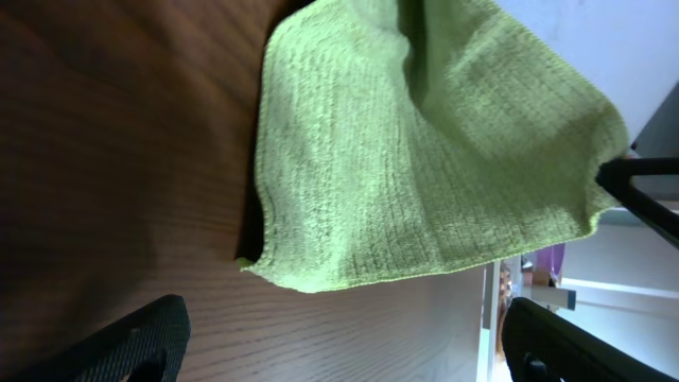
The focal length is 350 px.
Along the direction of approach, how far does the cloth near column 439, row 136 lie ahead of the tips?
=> 18.1 cm.
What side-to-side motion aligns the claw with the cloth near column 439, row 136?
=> 7.4 cm right.
